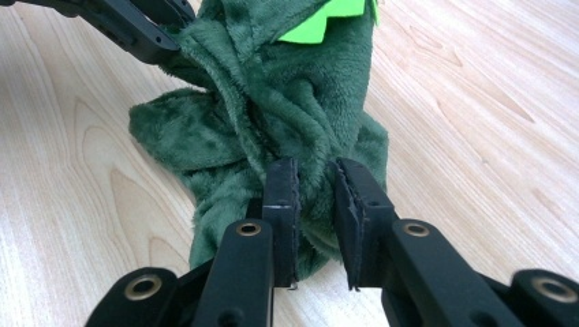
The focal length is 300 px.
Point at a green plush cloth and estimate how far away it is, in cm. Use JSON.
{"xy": [272, 109], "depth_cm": 11.7}
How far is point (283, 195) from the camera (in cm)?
8.2
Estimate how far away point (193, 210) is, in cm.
18.6
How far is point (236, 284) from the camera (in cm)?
5.4
